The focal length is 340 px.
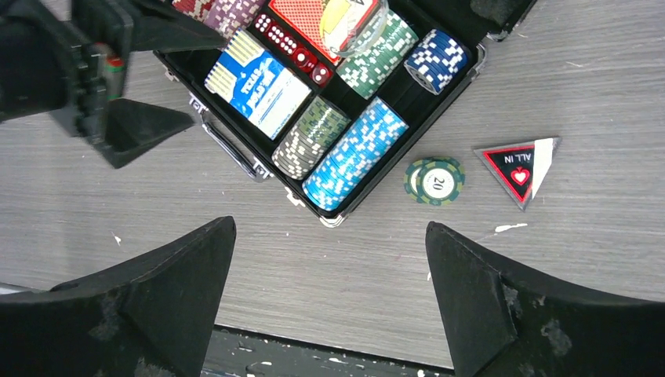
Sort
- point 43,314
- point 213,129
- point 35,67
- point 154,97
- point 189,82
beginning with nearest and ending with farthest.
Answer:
point 43,314 < point 35,67 < point 189,82 < point 213,129 < point 154,97

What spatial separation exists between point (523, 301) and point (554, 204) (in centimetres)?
27.0

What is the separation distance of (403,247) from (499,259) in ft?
0.82

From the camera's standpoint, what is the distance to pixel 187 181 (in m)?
0.42

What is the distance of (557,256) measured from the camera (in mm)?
301

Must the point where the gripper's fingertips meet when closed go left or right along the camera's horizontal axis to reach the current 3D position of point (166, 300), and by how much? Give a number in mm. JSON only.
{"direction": "left", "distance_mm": 43}

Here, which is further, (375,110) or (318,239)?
(318,239)

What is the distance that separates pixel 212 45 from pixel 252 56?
76 millimetres

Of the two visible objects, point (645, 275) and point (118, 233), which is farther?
point (118, 233)

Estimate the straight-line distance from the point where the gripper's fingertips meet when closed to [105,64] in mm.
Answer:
170

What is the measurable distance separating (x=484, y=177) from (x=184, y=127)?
11.06 inches

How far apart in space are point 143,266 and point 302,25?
0.949 feet

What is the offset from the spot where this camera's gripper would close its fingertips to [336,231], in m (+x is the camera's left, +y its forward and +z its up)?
(-0.006, 0.217, -0.028)

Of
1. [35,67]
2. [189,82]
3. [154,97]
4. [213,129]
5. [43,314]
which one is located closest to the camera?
[43,314]

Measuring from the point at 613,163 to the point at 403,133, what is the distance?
0.17 m

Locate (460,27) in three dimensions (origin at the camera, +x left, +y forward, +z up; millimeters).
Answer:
(-100, 267, 128)

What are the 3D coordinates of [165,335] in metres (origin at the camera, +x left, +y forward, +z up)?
(0.046, 0.092, -0.040)

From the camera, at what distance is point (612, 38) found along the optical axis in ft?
0.88

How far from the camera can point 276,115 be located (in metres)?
0.34

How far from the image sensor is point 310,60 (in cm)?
32.4

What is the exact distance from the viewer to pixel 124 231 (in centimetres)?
47.0

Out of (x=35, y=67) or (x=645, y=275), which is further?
(x=645, y=275)

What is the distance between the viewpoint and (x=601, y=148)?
280 millimetres

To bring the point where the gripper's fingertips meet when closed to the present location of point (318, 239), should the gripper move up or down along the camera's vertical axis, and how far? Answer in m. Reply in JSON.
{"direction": "down", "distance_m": 0.038}

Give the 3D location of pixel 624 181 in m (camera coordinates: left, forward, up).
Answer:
(-0.240, 0.277, 0.007)

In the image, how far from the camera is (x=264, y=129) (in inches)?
13.53

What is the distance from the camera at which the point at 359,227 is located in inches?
14.07
